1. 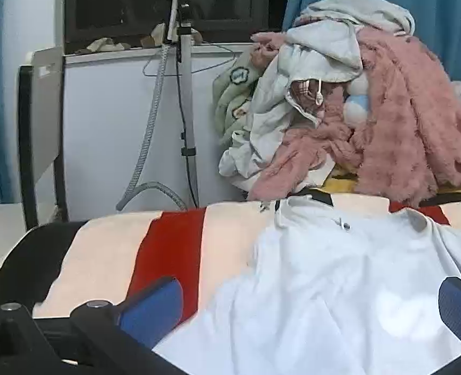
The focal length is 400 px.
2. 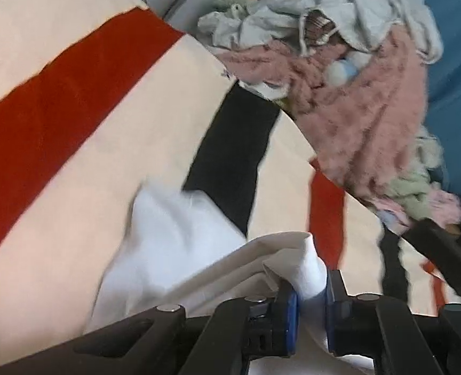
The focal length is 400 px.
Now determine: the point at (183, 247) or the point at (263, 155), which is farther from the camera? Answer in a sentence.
Between the point at (183, 247) and the point at (263, 155), the greater distance from the camera belongs to the point at (263, 155).
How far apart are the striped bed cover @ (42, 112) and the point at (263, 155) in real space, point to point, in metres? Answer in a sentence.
The straight-line distance between the striped bed cover @ (42, 112) and the point at (263, 155) is 0.31 metres.
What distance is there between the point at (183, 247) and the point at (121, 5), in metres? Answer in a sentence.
The point at (183, 247) and the point at (121, 5) are 0.37 metres apart.
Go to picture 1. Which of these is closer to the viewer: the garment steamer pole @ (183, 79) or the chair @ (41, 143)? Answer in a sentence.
Weighing the garment steamer pole @ (183, 79) against the chair @ (41, 143) for camera distance, the nearer is the chair.
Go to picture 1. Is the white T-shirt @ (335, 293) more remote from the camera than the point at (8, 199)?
no
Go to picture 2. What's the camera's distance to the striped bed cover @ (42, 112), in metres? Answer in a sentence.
From where the picture was taken, the striped bed cover @ (42, 112) is about 0.34 metres away.
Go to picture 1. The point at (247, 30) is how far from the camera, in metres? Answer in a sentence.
Along the camera's viewing axis, the point at (247, 30) is 1.62 metres out.
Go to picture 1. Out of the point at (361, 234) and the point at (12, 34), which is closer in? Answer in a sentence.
Of the two, the point at (361, 234) and the point at (12, 34), the one nearest the camera is the point at (361, 234).
